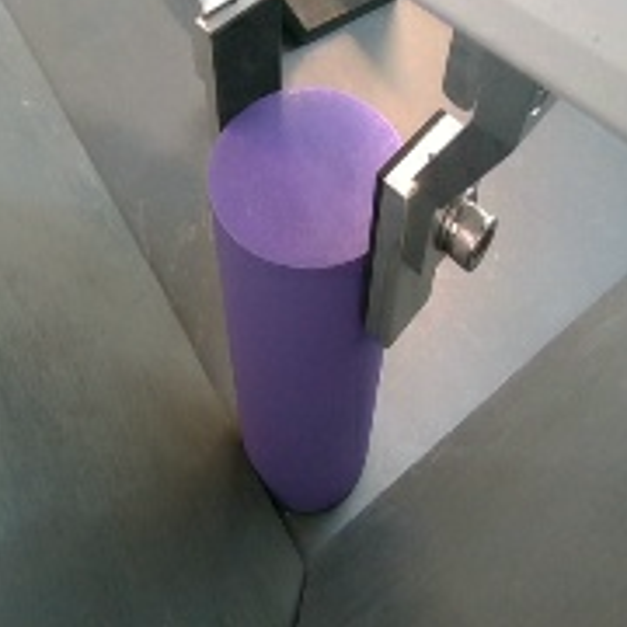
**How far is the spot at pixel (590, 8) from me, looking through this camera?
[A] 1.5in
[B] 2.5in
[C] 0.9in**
B

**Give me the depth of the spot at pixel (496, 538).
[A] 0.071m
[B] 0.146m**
B

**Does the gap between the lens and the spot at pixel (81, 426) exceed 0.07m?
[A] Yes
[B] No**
A

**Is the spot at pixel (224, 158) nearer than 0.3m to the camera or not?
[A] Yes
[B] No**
A

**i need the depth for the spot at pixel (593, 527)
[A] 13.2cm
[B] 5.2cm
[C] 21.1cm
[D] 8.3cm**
A

